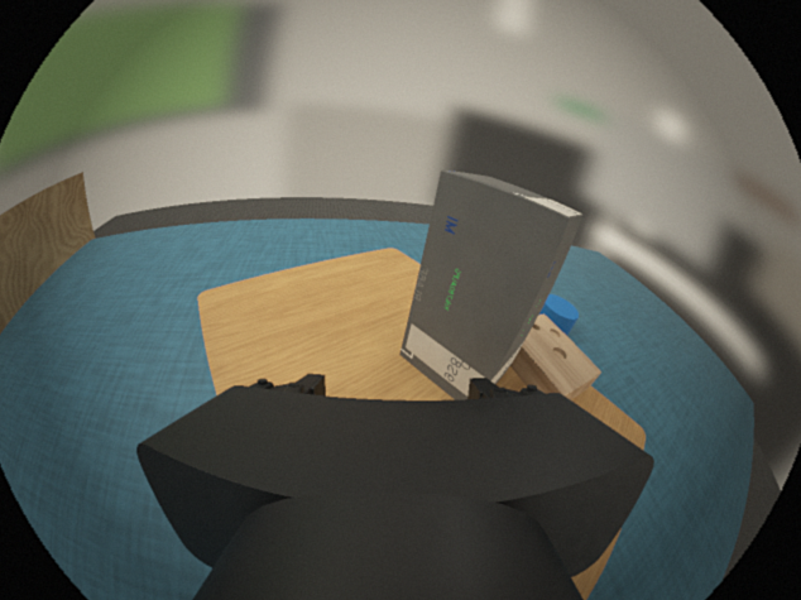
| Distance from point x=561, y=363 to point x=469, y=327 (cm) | 11cm |
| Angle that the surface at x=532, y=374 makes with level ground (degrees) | 90° |
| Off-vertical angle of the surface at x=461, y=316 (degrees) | 0° |
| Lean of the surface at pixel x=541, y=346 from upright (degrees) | 90° |
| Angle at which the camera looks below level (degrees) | 34° |
